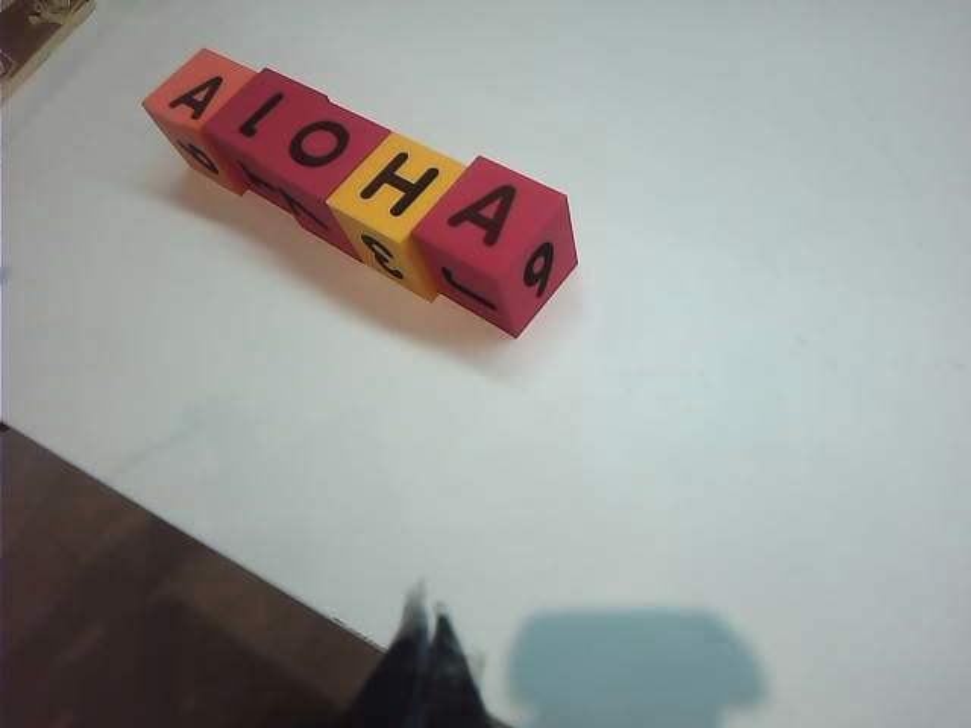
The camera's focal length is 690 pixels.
**Checking alignment with the pink-red block at (292, 140): does the arm go left or right?**
Left.

**The gripper needs to line up with the yellow block at (396, 185); what side-to-side move does that take (cm)?**
4.1 centimeters left.

**By how much should the gripper move forward to bring its tips level with the pink-red block at (292, 140) (cm)?**
Approx. 29.1 centimeters.

